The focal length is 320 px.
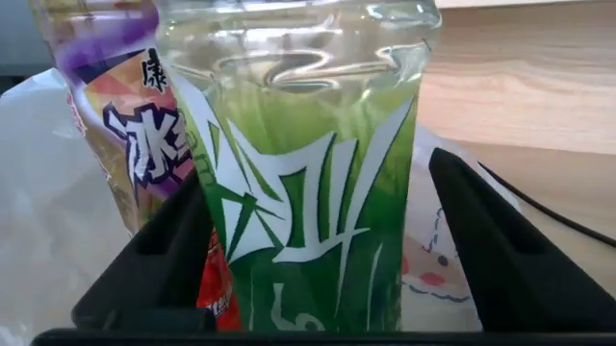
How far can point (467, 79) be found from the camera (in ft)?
1.300

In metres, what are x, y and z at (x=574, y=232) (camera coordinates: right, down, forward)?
(0.227, 0.051, 0.266)

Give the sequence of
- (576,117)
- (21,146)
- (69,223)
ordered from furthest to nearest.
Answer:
(576,117), (69,223), (21,146)

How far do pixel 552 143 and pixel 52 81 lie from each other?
19.55 inches

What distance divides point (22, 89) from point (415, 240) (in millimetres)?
251

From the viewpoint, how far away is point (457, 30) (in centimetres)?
37.4

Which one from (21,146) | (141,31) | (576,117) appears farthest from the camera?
(576,117)

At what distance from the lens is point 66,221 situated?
170 millimetres

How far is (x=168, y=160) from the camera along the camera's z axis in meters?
0.126

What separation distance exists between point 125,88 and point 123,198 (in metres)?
0.052

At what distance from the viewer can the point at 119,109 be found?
0.111 meters

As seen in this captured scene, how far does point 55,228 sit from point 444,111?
0.424 meters

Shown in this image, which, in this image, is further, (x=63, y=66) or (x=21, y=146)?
(x=21, y=146)

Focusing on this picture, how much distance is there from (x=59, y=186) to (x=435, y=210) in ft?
0.767

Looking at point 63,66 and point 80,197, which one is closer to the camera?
point 63,66

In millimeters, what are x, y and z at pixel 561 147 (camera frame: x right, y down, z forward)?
(318, -32, 390)

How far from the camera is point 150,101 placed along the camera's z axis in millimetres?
112

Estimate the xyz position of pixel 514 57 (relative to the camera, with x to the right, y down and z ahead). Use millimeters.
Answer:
(244, -137, 368)

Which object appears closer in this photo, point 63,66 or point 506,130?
point 63,66

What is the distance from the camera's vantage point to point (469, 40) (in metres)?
0.376

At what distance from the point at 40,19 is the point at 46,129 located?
6.6cm

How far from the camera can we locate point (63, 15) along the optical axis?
0.105m

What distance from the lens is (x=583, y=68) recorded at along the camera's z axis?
0.349 metres
